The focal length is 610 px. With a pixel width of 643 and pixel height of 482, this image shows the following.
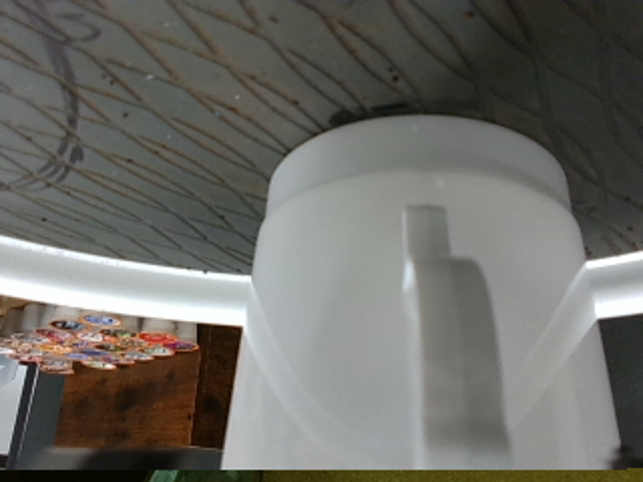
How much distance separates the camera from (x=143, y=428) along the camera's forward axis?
861 millimetres

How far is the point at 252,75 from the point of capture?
101 mm

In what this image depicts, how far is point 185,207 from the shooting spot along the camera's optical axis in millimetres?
145

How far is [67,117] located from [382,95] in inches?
2.28

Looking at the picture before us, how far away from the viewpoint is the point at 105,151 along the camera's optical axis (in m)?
0.12

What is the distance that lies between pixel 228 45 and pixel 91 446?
0.96 m

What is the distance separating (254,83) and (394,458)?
0.06 meters

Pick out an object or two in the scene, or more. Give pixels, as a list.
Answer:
- cup (402, 302)

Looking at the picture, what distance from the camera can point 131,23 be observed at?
0.09 meters

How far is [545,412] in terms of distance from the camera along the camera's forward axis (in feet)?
0.30

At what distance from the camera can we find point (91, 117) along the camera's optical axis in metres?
0.11

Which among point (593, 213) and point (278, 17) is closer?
point (278, 17)

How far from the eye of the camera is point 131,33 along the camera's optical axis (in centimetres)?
9.3

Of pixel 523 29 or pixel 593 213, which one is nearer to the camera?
pixel 523 29

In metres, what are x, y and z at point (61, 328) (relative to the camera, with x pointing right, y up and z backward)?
(-0.332, -0.109, -0.758)

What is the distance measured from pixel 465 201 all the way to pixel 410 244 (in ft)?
0.06

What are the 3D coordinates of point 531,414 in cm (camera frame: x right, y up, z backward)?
(2.9, -2.6, -9.1)

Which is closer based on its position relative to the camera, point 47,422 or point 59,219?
point 59,219
